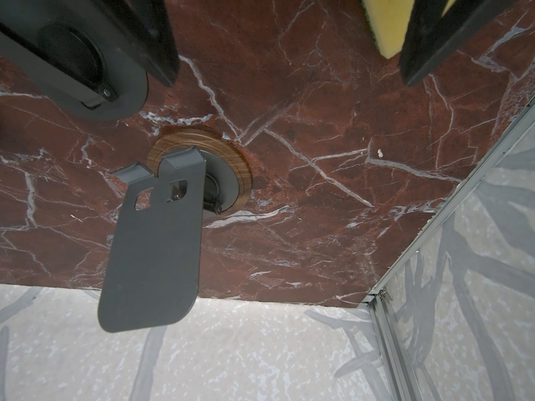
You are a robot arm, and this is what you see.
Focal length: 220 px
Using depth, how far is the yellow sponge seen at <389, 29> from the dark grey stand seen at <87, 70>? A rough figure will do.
19 cm.
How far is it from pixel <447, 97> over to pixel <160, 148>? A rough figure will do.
23 cm.
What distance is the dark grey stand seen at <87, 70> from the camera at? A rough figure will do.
16 cm.
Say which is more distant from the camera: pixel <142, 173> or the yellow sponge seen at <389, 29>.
Pixel <142, 173>.
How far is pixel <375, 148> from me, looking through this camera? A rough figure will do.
19 cm.
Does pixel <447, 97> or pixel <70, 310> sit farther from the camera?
Pixel <70, 310>.
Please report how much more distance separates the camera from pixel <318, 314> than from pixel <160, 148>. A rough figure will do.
22 cm.
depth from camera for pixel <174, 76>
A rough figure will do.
10 cm.
